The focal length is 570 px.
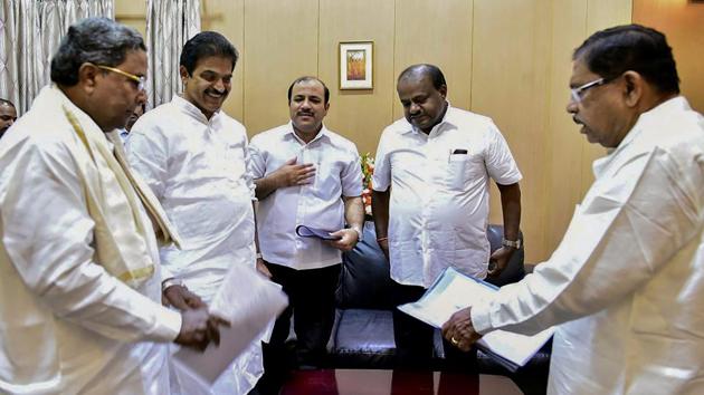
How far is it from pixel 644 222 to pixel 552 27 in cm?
330

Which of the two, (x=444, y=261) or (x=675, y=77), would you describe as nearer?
(x=675, y=77)

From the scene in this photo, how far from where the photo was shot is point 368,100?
4.18 m

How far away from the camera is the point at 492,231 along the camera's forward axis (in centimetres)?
351

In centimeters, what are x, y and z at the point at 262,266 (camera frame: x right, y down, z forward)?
(-40, 31, 253)

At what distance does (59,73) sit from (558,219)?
130 inches

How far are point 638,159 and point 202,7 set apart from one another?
3.72 meters

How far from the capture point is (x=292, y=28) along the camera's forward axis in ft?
13.7

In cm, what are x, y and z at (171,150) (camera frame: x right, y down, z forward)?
(-61, -16, 190)

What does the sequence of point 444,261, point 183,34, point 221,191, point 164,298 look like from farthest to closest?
point 183,34 > point 444,261 > point 221,191 > point 164,298

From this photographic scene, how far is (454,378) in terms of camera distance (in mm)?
2234

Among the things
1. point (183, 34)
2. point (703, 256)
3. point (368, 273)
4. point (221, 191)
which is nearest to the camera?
point (703, 256)

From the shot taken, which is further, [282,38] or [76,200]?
[282,38]

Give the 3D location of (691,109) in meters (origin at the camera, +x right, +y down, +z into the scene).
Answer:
(0.68, -0.18, 1.13)

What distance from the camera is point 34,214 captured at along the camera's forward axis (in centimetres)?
104

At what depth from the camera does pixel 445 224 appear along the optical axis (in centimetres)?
234

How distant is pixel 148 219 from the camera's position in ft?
4.24

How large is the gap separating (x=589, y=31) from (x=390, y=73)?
137 cm

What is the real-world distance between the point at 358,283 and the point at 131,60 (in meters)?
2.36

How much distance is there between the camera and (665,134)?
1075 mm

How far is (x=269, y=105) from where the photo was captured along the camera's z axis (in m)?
4.23

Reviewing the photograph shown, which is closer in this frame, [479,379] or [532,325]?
[532,325]

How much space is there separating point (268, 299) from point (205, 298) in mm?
743
